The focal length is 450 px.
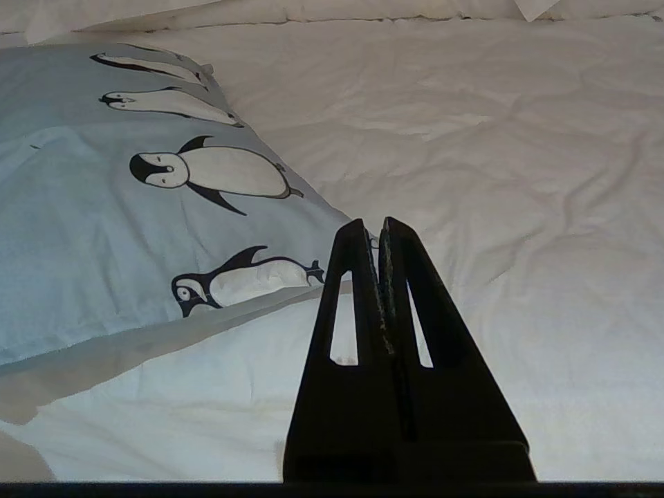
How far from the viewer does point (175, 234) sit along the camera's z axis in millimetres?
332

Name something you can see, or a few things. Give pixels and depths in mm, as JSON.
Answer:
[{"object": "penguin pillow", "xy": [39, 227], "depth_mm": 308}, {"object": "white duvet", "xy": [558, 207], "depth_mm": 530}]

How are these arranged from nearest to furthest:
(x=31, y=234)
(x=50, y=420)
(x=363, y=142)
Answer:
(x=31, y=234) → (x=50, y=420) → (x=363, y=142)

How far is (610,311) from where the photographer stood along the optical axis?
16.30 inches

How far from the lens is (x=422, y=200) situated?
544 millimetres

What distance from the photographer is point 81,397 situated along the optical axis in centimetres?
39.9

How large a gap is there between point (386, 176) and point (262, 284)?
0.977ft

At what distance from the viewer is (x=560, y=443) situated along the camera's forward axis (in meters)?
0.370

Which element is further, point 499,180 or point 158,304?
point 499,180

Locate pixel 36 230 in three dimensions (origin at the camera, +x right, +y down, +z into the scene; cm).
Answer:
(-20.1, -1.2, 30.6)

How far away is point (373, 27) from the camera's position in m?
1.037

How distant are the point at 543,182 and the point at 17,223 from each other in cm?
55.9

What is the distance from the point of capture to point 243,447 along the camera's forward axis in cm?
38.0

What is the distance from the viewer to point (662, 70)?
0.828m

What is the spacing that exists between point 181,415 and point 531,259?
37.6 centimetres

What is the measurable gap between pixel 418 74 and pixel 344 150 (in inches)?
12.55

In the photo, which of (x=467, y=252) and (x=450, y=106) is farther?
(x=450, y=106)

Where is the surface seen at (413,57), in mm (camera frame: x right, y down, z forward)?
(169, -393, 908)
